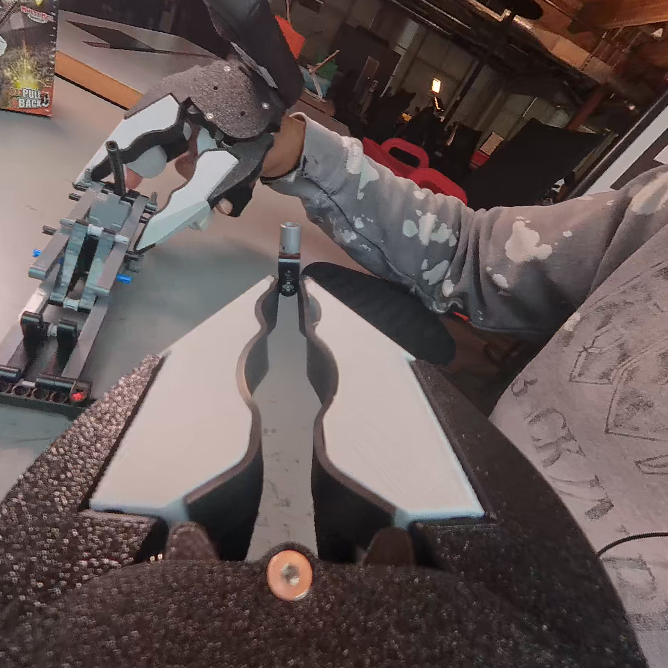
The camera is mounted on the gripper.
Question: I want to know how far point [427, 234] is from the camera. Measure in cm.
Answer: 42.7 cm.

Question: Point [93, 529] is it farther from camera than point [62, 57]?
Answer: No.

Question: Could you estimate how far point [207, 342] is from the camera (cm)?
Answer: 9.8 cm.

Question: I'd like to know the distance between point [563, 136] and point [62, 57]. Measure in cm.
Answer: 113.4 cm.

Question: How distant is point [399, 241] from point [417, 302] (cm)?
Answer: 8.9 cm.

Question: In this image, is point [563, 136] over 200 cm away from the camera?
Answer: No.

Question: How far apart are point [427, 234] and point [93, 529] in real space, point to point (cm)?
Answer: 41.5 cm.

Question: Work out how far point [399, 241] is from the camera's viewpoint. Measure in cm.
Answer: 42.4 cm.

